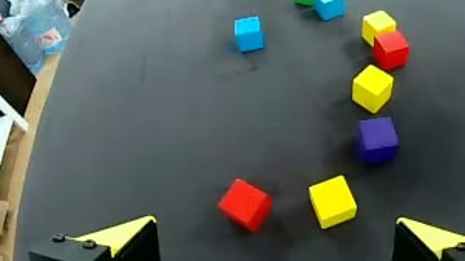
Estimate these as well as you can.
Prompt: From the camera's angle, does the small light blue cube seen at (247,27) head right if it's pushed at the yellow cube seen at (332,201)?
Response: yes

Prompt: After mirroring the image left-to-right, would the yellow cube seen at (332,201) sit to the left or right of the small light blue cube seen at (247,27)?
Response: left

Prompt: In a top-to-bottom list of what's in the photo, would the small light blue cube seen at (247,27) be placed ahead of the yellow cube seen at (332,201)?
Response: yes

